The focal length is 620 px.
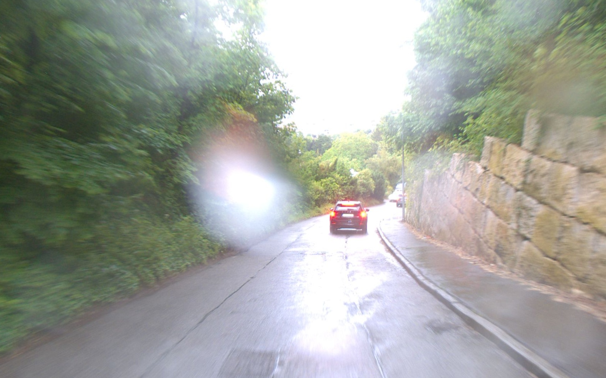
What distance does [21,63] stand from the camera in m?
8.44

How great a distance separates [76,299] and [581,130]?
23.9 ft

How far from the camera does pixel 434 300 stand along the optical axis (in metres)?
9.66

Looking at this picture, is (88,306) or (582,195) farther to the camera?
(582,195)

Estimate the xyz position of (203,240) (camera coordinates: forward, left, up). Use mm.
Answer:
(14382, 2290, -1136)

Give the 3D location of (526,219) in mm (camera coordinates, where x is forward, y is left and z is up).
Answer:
(10853, -3991, -516)

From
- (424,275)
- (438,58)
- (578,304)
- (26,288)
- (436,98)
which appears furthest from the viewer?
(436,98)

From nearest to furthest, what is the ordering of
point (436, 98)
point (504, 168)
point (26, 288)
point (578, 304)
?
point (26, 288)
point (578, 304)
point (504, 168)
point (436, 98)

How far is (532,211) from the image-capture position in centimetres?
1056

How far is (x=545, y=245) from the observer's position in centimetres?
994

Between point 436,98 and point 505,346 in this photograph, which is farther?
point 436,98

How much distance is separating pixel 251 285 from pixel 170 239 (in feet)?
8.72

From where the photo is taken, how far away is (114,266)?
29.7 feet

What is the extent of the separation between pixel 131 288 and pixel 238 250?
9743 mm

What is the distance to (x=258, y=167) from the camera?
2624 cm

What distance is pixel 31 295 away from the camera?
22.8ft

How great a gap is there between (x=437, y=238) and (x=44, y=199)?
15.0m

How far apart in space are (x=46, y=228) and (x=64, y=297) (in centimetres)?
163

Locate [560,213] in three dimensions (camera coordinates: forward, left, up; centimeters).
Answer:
(941, -400, -37)

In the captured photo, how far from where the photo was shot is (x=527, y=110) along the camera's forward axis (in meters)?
11.8

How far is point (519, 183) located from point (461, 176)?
591cm

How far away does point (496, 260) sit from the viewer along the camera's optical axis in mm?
12622
